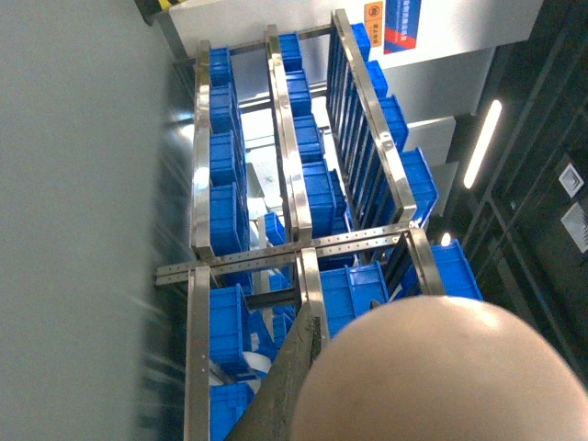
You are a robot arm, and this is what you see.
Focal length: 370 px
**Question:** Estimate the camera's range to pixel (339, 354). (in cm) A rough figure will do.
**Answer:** 8 centimetres

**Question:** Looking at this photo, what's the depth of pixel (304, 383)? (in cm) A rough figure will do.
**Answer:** 8 centimetres

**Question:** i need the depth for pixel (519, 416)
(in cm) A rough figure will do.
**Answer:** 6 centimetres

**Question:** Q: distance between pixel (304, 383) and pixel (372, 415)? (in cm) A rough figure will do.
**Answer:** 2 centimetres

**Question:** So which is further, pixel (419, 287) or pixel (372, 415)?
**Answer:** pixel (419, 287)

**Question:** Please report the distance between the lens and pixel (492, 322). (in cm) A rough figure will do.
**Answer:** 8 centimetres

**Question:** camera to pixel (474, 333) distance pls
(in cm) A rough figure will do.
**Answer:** 7 centimetres

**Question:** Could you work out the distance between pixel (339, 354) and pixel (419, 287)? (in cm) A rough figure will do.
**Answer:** 184 centimetres

